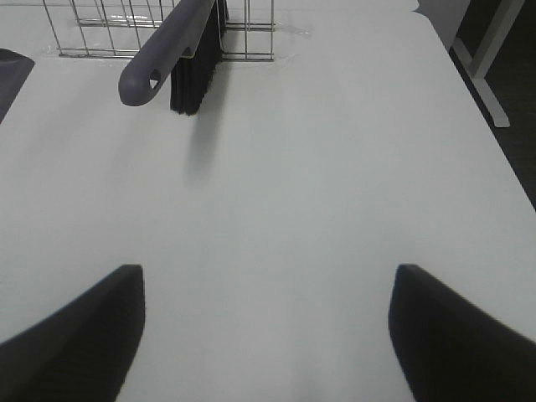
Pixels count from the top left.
The lateral shift required before the jaws line up with the black-bristled brush at (182,49) is 7.3 cm left.
The along-axis distance from the fingertips to the black-bristled brush at (182,49) works out to 31.0 cm.
